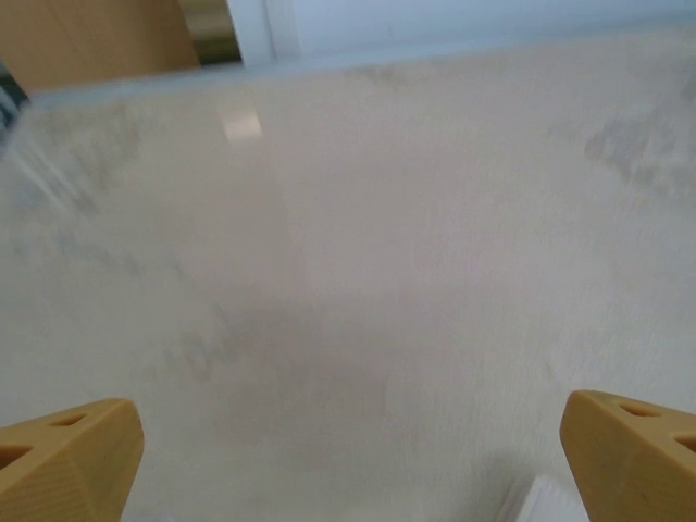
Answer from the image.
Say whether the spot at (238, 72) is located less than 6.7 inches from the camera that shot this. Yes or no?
No.
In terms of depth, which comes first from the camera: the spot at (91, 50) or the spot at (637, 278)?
It looks like the spot at (637, 278) is nearer.
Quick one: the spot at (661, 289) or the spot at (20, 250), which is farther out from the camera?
The more distant is the spot at (20, 250).
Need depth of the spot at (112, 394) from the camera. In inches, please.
The depth is 8.6 inches.
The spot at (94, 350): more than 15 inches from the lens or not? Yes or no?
No.
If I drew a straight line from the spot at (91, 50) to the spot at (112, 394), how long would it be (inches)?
Roughly 59.4 inches in a straight line.
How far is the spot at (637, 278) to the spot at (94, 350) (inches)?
About 12.0 inches apart.
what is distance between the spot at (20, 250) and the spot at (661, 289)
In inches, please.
Just about 15.6 inches.
